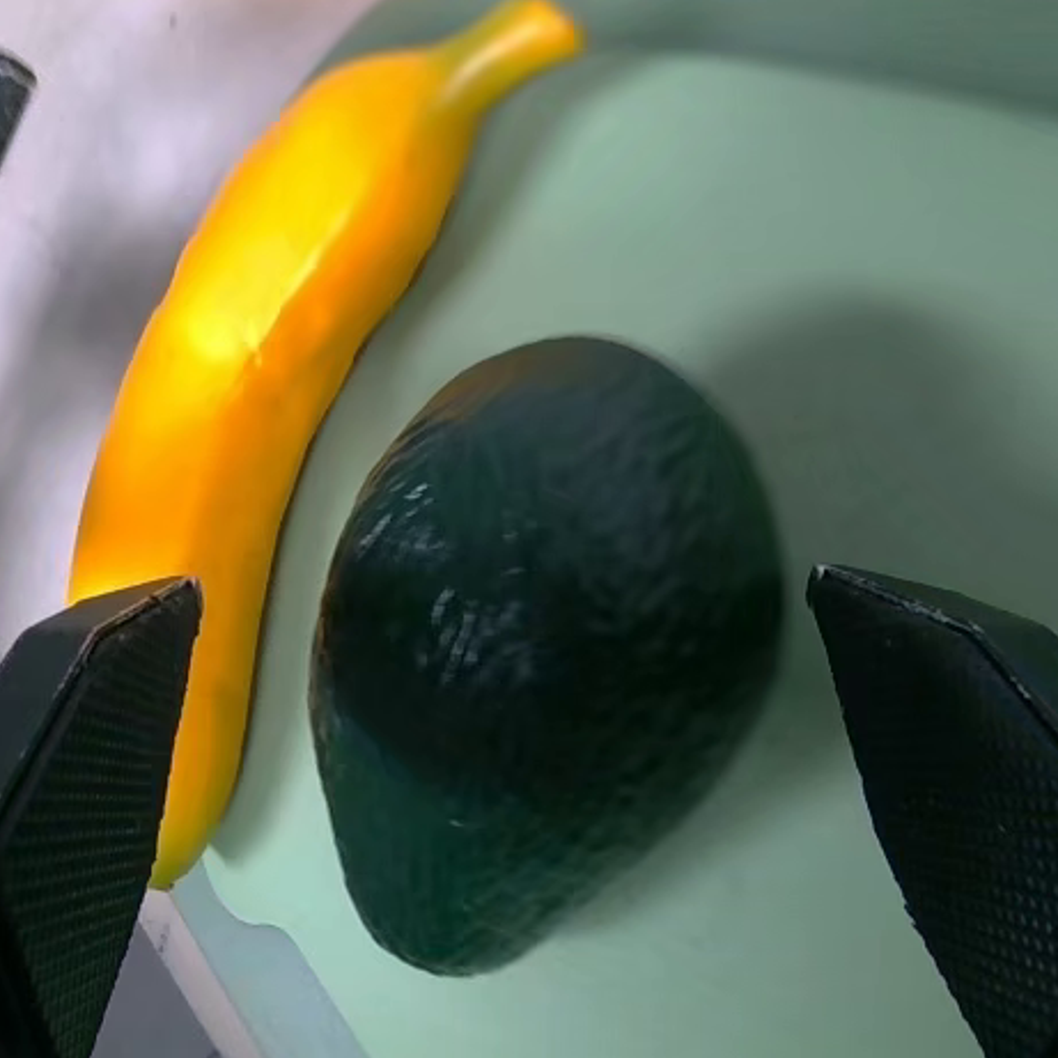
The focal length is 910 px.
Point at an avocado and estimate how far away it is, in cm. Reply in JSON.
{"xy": [554, 641], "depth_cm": 9.3}
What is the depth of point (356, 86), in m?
0.159
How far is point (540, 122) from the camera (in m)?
0.163
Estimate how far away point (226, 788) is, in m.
0.173
